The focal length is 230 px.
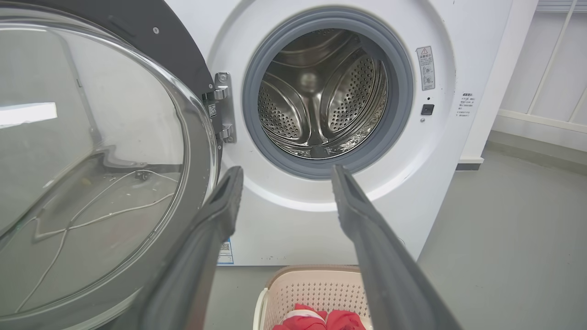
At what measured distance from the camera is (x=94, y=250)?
0.262 metres

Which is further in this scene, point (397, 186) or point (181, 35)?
point (397, 186)

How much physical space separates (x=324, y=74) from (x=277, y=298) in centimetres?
68.3

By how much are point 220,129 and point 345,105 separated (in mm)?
532

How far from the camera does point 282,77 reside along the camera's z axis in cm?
78.1

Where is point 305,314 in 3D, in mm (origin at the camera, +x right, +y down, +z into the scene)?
(32, 348, 495)

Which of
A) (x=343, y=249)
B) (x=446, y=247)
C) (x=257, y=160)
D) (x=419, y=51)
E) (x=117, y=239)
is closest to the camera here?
(x=117, y=239)

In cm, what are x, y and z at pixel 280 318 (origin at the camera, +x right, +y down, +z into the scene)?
(-2.4, 36.9, 51.0)

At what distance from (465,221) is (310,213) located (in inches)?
27.37

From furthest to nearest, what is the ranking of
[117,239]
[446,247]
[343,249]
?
[446,247]
[343,249]
[117,239]

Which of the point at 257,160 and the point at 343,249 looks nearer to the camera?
the point at 257,160

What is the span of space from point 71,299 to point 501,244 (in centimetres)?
110.0

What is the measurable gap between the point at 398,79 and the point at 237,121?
327mm

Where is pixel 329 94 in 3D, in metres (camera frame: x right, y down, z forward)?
(0.136, -0.229, 0.810)

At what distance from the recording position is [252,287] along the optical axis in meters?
0.606

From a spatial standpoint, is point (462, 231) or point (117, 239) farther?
point (462, 231)

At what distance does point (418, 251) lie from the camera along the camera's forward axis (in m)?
0.621

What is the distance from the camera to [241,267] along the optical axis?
66.0 cm

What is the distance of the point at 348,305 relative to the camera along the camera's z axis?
0.530 metres

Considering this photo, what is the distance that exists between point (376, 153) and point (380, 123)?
0.067m

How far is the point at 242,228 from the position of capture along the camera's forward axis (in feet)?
1.852

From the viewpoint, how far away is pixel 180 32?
0.303 m

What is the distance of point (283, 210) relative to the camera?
54.1 cm
